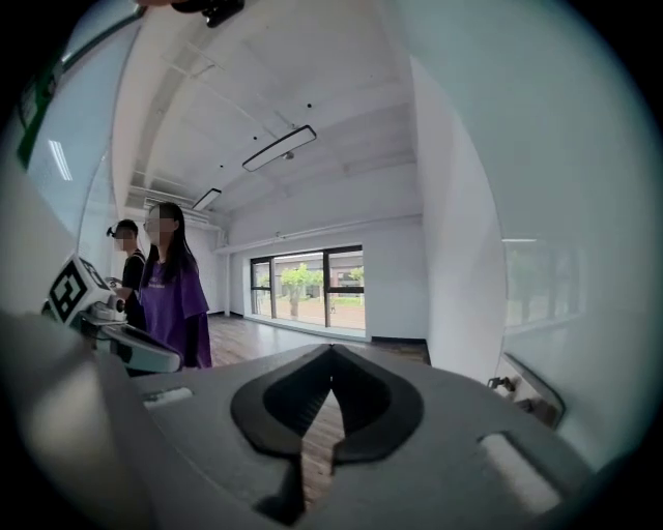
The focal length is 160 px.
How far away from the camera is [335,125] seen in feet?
6.02

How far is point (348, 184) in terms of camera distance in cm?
273.1

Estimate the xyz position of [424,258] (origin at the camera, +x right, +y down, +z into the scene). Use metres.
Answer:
(1.379, -0.114, 2.172)

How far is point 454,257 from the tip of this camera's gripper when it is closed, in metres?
1.07

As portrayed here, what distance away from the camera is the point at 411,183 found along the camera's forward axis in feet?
7.25

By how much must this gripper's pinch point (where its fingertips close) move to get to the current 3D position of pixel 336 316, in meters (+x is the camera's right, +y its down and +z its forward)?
(0.064, 0.972, 2.965)

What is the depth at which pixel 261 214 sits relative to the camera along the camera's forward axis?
143.94 inches

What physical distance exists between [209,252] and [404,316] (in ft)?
16.09

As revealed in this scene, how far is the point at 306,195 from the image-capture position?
3.12 meters

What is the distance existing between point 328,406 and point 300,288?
253.2 centimetres

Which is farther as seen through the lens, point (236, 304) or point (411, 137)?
point (236, 304)

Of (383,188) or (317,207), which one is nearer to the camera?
(383,188)

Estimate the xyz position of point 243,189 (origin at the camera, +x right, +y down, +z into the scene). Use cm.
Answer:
(-200.9, -170.9, 303.0)

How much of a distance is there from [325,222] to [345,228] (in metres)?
0.45

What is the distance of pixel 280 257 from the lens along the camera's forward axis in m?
3.76

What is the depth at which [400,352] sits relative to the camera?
2.01 m

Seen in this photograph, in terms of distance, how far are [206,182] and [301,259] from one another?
8.955 ft

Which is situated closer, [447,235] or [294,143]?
[447,235]

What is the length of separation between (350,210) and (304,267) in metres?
1.60

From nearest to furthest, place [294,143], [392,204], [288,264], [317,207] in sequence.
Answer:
[294,143], [392,204], [317,207], [288,264]

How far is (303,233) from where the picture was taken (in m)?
2.96

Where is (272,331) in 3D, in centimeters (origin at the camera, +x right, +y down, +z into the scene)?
(-127.5, 139.7, 303.5)

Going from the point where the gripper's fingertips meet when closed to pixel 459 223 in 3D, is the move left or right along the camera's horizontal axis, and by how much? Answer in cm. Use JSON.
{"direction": "right", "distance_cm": 68.1}

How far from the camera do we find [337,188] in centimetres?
282.6

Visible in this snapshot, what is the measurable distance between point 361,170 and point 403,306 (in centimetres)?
250.3

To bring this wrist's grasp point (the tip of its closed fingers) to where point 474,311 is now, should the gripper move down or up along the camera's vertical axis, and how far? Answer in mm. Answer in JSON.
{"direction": "down", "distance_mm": 146}

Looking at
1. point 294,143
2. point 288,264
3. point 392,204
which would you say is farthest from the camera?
point 288,264
